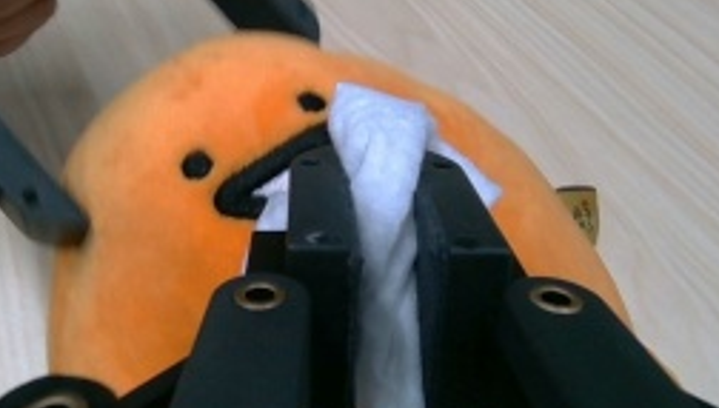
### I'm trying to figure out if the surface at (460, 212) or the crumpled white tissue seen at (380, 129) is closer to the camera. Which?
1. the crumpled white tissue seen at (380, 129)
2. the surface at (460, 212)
2

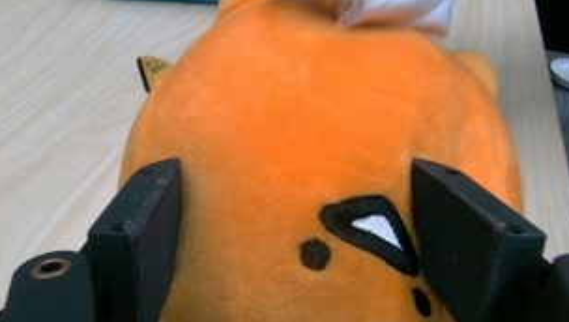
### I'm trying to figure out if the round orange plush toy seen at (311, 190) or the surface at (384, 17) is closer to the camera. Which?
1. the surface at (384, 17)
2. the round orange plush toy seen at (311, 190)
2

